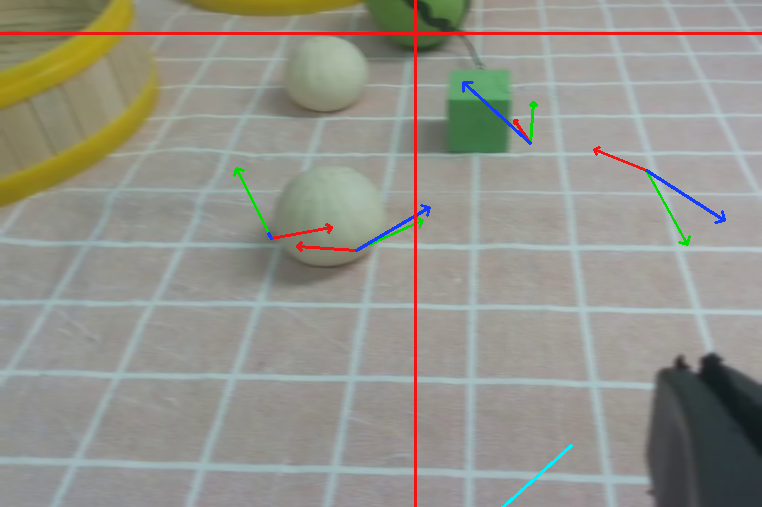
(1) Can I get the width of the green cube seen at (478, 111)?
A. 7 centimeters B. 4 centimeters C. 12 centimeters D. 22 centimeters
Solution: B
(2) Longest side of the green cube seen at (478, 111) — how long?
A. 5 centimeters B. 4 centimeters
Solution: A
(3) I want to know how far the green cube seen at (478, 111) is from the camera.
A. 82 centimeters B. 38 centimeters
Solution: B
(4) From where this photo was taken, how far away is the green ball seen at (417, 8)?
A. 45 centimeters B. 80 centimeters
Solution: A
